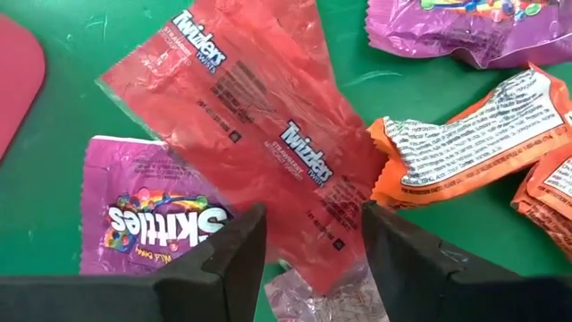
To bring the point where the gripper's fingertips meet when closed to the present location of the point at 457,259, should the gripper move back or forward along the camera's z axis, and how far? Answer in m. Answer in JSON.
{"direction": "back", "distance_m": 0.046}

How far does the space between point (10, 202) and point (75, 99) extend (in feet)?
0.194

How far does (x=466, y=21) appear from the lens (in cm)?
10.5

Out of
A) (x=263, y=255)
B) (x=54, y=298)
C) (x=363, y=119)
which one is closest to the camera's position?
(x=54, y=298)

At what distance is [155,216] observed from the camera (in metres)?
0.116

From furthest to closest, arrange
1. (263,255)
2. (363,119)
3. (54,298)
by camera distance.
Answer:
(363,119) > (263,255) > (54,298)

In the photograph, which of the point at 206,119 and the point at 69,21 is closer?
the point at 206,119

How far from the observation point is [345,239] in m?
0.111

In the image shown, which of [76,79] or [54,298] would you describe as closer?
[54,298]

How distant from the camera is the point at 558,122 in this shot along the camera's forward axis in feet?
0.332

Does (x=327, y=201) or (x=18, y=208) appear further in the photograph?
(x=18, y=208)

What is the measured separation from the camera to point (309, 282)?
0.380 ft

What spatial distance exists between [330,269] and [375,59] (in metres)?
0.087

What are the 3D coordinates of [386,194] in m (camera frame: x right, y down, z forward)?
(0.035, 0.011, 0.103)

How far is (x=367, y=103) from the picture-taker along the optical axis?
119 mm

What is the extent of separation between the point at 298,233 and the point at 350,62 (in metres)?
0.072

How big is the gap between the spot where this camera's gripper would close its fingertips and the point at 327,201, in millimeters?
7

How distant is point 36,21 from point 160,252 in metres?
0.121

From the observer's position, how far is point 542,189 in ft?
0.342

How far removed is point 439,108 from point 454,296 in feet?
0.272

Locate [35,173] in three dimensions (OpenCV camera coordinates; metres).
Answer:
(-0.119, 0.004, 0.135)

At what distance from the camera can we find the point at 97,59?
130 millimetres

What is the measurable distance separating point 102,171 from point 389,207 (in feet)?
0.391

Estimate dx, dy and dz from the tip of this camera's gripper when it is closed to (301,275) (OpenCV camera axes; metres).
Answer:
(-0.005, 0.025, 0.005)

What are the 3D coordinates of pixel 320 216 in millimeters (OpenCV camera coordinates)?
(12, 20, 109)

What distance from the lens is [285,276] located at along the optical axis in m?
0.121

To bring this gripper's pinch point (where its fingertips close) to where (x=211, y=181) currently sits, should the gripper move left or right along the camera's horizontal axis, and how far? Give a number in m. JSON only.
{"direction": "left", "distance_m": 0.038}
